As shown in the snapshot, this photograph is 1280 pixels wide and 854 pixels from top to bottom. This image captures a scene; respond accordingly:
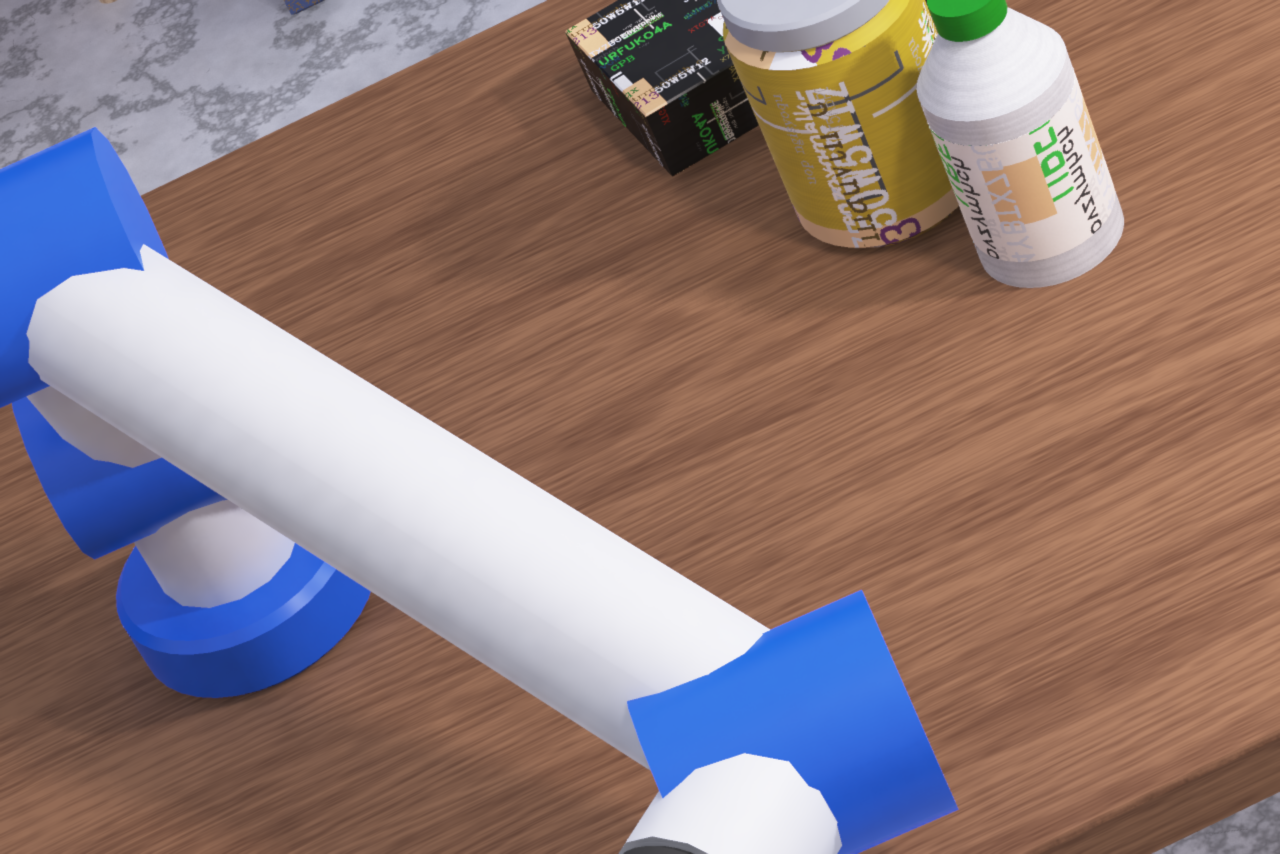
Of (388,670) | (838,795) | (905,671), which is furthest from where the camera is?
(388,670)

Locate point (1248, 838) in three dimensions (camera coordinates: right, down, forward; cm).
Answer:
(35.0, 23.7, 217.5)

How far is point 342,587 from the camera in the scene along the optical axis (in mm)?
1562

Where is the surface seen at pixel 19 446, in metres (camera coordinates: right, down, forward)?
(-0.287, 0.009, 1.748)

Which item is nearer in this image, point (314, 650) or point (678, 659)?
point (678, 659)

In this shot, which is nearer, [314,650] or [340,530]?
[340,530]

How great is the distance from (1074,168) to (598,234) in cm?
25.7

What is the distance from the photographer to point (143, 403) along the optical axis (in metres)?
1.360

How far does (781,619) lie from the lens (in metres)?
1.491

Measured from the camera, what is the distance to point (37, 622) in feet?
5.414

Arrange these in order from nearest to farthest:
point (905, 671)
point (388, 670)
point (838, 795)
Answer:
point (838, 795) < point (905, 671) < point (388, 670)

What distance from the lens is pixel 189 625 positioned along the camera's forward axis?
155.7cm

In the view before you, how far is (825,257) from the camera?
1.645m

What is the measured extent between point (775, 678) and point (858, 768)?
4.1 centimetres

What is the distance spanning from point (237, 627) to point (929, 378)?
0.303 metres

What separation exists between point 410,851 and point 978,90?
0.379 metres

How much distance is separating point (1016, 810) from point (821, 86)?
347 mm

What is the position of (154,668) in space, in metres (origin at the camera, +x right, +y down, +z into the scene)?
(-0.203, 0.101, 1.579)

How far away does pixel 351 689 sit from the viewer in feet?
5.080

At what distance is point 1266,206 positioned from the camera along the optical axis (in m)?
1.569

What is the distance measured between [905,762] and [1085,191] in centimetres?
38.4

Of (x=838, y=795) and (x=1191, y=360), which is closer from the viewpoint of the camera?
(x=838, y=795)

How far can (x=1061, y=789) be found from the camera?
1.376 metres
